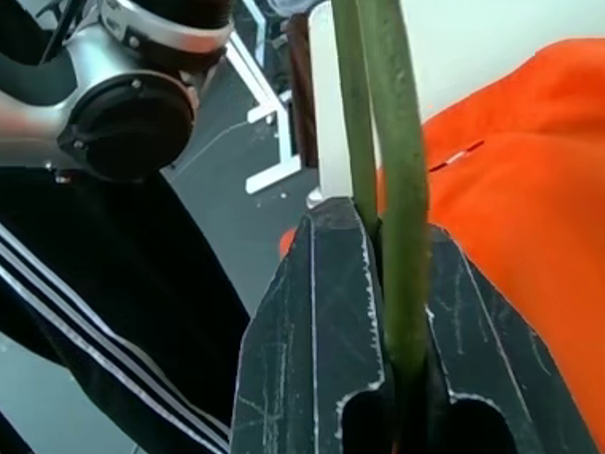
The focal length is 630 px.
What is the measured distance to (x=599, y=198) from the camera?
0.836ft

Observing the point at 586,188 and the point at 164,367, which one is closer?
the point at 586,188

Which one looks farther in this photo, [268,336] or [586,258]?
[586,258]

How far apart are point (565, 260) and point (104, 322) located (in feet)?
2.302

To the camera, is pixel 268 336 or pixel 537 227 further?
pixel 537 227

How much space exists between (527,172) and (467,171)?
3.4 centimetres

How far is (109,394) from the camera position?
2.915 feet

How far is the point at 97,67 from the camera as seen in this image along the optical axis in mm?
285

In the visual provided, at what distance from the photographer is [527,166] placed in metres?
0.284

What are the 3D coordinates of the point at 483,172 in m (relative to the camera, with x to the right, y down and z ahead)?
(0.087, -0.026, 0.300)

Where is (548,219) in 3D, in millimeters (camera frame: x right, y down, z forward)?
(104, -4, 262)

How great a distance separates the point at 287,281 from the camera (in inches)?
2.81

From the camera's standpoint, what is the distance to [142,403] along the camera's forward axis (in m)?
0.901

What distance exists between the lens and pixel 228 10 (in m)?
0.276

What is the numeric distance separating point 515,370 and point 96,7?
288 millimetres

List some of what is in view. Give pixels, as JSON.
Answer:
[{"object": "doubled wire", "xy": [379, 42]}]

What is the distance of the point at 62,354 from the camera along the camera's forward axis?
0.857 meters

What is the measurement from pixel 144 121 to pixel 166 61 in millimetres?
30
